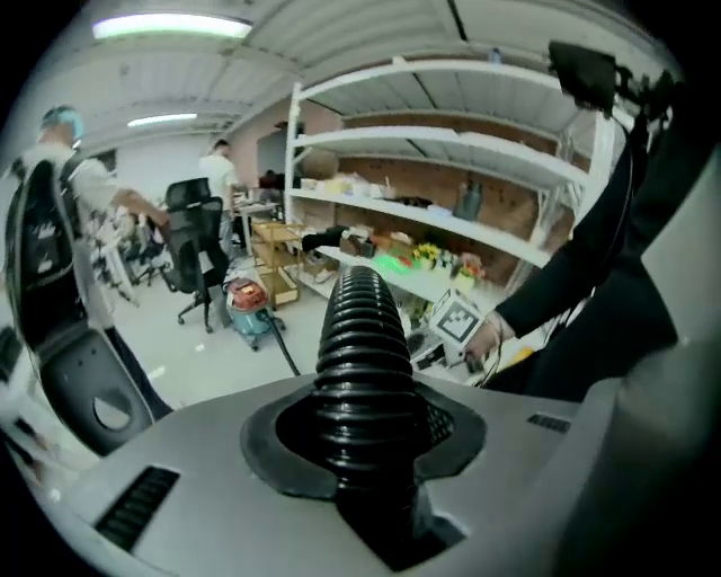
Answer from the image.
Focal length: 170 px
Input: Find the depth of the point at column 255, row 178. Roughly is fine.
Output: 272 centimetres
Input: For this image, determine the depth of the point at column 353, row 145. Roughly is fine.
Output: 112 centimetres
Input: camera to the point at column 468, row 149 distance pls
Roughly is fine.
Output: 67 centimetres
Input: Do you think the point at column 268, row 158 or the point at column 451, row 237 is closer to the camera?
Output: the point at column 451, row 237
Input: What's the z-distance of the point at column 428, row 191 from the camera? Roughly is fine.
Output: 131 centimetres
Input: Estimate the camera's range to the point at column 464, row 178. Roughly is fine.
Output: 110 centimetres
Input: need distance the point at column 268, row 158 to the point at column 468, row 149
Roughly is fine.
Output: 219 centimetres
